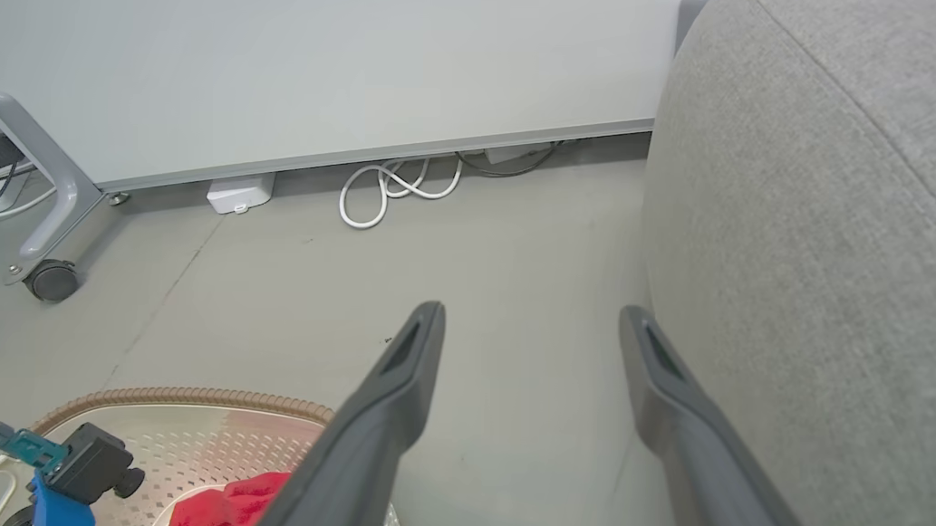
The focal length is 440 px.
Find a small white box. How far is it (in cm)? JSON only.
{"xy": [241, 194], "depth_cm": 71.3}
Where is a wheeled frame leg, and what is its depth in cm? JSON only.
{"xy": [51, 281], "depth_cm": 61.1}
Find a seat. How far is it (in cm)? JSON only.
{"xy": [911, 244], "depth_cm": 11.8}
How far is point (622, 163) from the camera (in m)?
0.705
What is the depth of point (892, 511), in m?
0.104
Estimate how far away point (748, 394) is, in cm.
17.3
